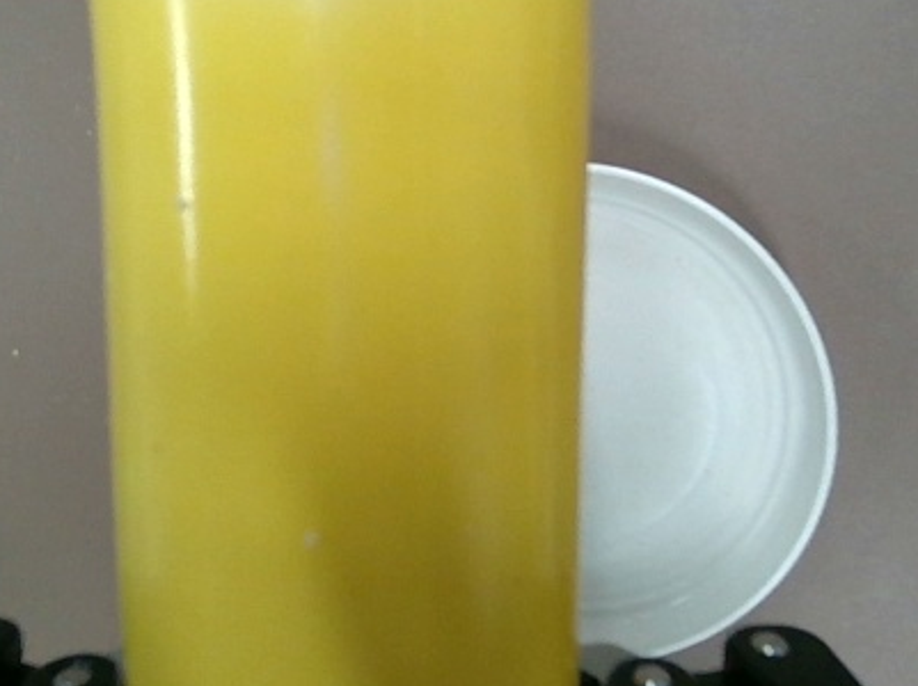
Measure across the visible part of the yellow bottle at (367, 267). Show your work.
Actual size ~ 4.4 cm
Edge pixels: (108, 267), (580, 267)
Size in pixels = 580 - 108 = 472 px
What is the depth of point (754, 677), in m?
0.102
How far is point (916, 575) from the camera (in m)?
0.339
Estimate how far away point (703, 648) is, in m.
0.363
